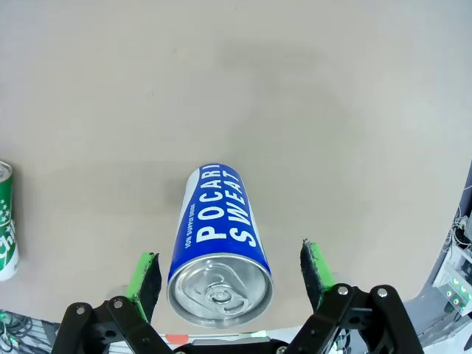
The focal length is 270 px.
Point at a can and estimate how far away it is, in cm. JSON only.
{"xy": [220, 285], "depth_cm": 11.9}
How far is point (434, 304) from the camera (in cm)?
172.3
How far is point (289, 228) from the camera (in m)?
0.270
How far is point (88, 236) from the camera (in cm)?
25.0
